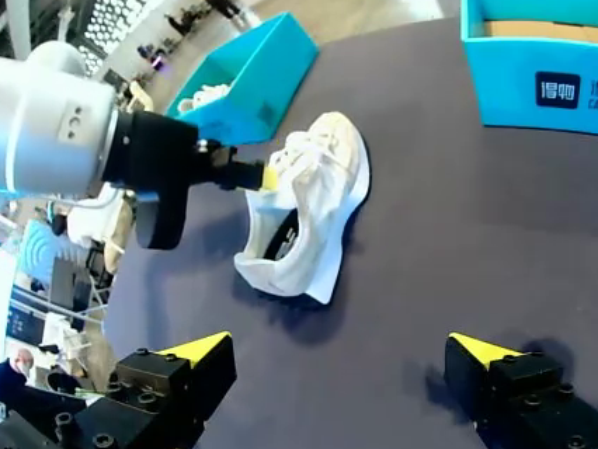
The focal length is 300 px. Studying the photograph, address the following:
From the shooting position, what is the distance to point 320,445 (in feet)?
0.939

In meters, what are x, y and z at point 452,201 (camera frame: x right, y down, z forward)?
(0.182, -0.029, 0.317)

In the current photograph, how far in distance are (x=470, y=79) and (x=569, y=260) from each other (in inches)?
12.38

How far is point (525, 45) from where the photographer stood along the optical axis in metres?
0.188

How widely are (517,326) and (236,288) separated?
409 mm

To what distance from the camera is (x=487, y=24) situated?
37.6cm

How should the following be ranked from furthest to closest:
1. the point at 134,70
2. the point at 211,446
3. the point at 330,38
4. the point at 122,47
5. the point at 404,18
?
the point at 134,70
the point at 122,47
the point at 330,38
the point at 404,18
the point at 211,446

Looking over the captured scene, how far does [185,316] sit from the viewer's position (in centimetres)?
53.7

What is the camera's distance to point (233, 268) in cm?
50.1

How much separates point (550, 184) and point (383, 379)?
297mm

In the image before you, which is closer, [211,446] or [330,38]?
[211,446]

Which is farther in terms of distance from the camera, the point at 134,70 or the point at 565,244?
the point at 134,70

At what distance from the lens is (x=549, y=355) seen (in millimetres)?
186

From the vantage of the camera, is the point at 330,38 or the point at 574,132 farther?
the point at 330,38

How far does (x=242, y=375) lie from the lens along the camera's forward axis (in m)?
0.400

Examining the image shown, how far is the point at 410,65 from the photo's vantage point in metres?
0.457

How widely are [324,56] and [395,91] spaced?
28.2 cm

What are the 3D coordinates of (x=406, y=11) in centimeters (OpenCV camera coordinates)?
(85.2, -187.2, 195.6)

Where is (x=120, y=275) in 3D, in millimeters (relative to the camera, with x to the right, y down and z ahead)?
(-614, 165, 860)

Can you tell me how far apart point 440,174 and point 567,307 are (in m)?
0.226

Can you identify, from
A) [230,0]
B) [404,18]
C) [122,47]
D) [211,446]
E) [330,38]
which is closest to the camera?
[211,446]

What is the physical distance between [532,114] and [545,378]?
35.3 cm

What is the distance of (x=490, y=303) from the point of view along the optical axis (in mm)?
247
